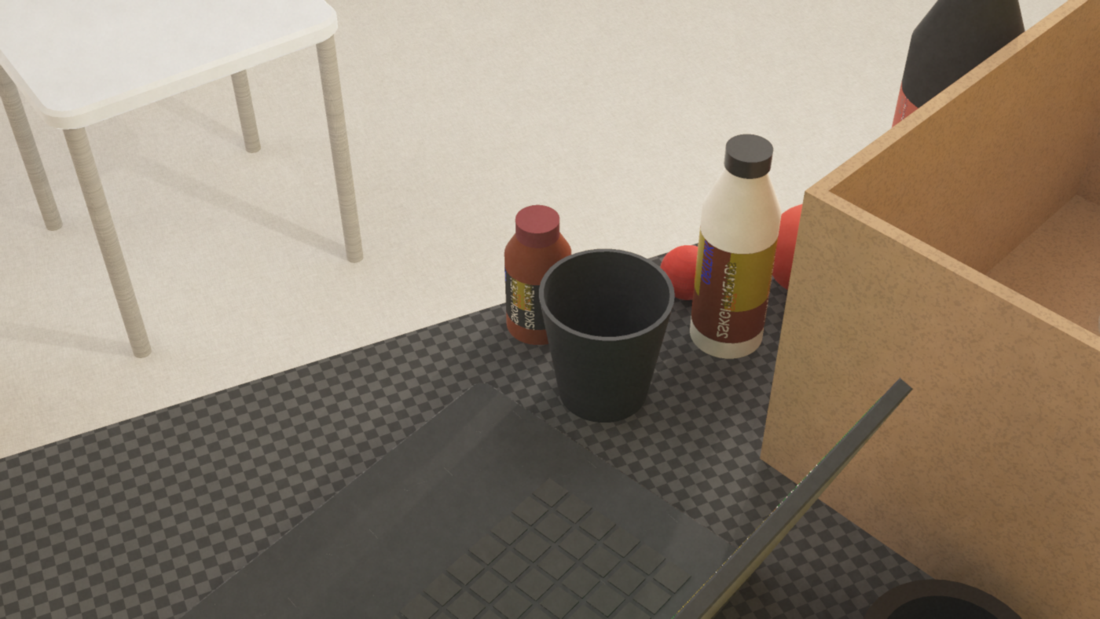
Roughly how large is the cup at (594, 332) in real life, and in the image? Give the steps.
True span ≈ 11.2 cm
Endpoints: (572, 412), (619, 249)
Span in the image = √((619 - 572)² + (412 - 249)²) = 170 px
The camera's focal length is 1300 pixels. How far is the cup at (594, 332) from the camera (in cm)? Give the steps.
Depth = focal length × true span / span in the image = 1300 × 11.2 / 170 = 85.6 cm
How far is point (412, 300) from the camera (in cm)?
211.8
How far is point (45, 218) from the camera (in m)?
2.23
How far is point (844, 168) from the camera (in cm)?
70.8
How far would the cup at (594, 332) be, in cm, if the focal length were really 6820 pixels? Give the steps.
Depth = focal length × true span / span in the image = 6820 × 11.2 / 170 = 449.3 cm
